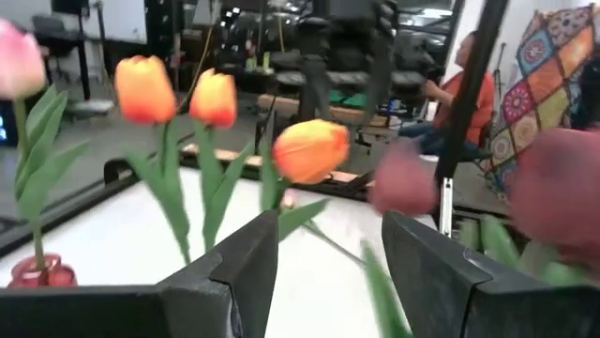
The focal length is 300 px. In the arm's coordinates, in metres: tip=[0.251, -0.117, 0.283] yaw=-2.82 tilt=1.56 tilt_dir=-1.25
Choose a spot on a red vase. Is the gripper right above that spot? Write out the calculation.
Red vase: at (57, 276)
Spot straight below the gripper: below the picture
Error right in the picture ≈ -0.220 m
Error up in the picture ≈ 0.139 m
Picture right, in the arm's axes = (cos(yaw), sin(yaw)) = (cos(-2.82), sin(-2.82)) = (-0.949, -0.316)
Picture up, in the arm's axes = (-sin(yaw), cos(yaw)) = (0.316, -0.949)
Move = error right × picture right + error up × picture up = -0.220 × (-0.949, -0.316) + 0.139 × (0.316, -0.949) = (0.253, -0.062) m
Goal = tip + move = (0.251, -0.117) + (0.253, -0.062) = (0.504, -0.179) m
Distance to move = √(0.253² + (-0.062)²) = 0.260 m
Lined up (within 0.02 m)? 0.260 ≥ 0.02, so no
